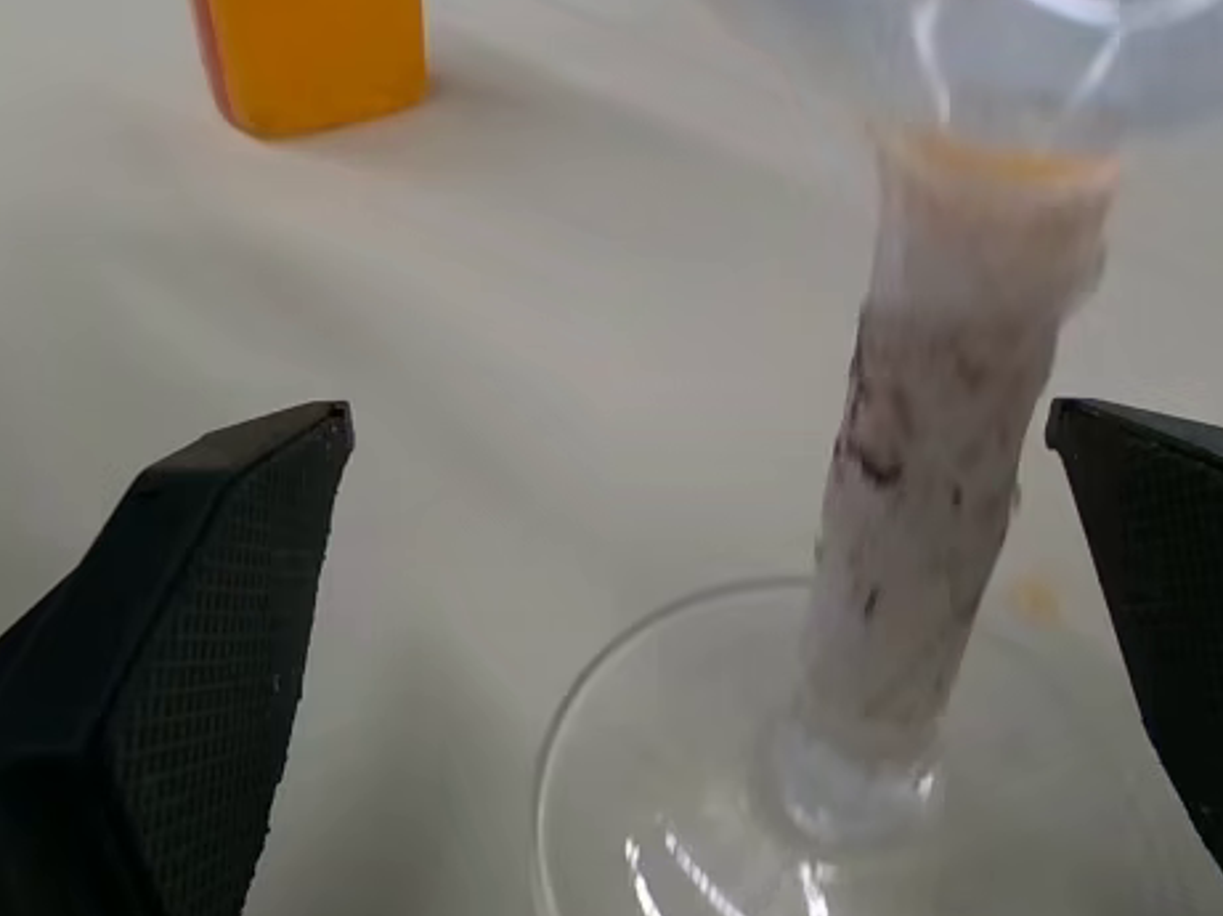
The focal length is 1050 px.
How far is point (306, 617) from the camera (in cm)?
8.8
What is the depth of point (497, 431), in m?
0.17
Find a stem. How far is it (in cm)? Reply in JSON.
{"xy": [990, 248], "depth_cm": 7.0}
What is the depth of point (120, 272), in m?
0.22
